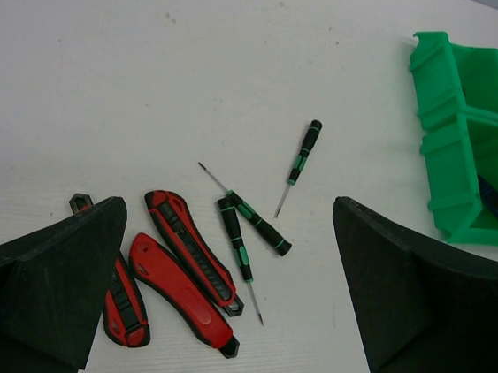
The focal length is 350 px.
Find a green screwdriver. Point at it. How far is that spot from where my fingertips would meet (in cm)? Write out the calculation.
Where the fingertips would meet: at (228, 203), depth ≈ 14.9 cm
Green screwdriver: at (226, 207), depth ≈ 38.9 cm
Ahead = object depth - fingertip depth = 38.9 - 14.9 = 24.0 cm
Right of the fingertips ≈ -1.1 cm
Down from the fingertips ≈ 3.0 cm
Straight-line distance = √(ahead² + right² + down²) = √(24.0² + (-1.1)² + 3.0²) = 24.2 cm
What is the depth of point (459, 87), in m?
0.48
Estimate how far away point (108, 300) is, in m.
0.32
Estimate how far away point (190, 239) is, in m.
0.36
